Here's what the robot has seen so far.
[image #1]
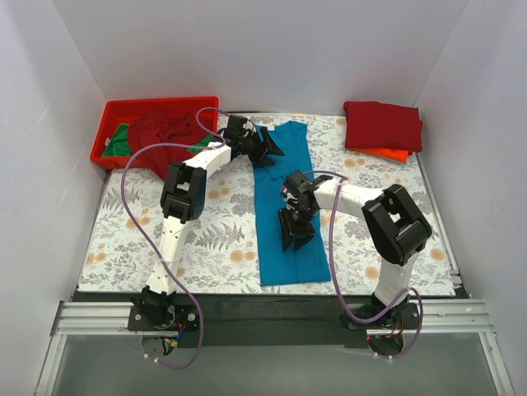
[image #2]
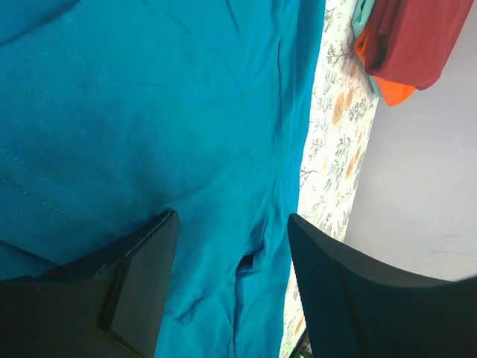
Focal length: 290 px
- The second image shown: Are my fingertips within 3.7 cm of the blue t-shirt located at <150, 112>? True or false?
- false
